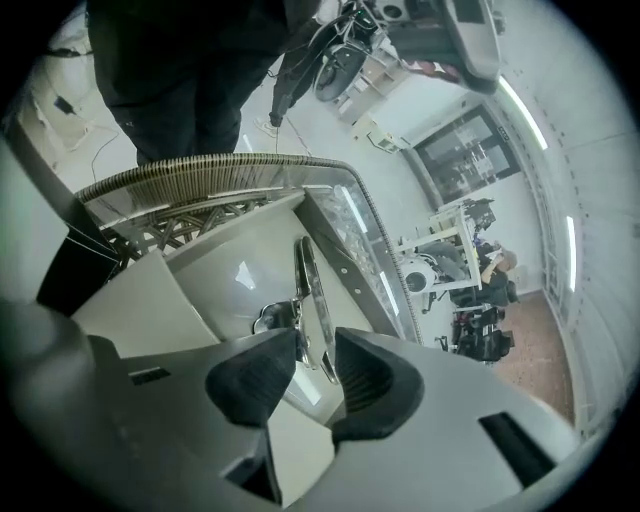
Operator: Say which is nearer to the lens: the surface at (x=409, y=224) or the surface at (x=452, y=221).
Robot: The surface at (x=409, y=224)
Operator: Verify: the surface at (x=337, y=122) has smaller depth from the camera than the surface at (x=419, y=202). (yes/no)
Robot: Yes
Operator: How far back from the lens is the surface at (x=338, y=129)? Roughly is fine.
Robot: Approximately 1.7 m
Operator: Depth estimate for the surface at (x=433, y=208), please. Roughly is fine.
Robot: Approximately 3.3 m
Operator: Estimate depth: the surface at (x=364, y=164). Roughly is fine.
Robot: Approximately 1.8 m
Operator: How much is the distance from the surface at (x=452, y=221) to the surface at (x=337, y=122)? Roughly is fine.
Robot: Approximately 2.8 m
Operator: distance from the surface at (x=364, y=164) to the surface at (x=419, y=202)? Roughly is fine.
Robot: Approximately 1.7 m
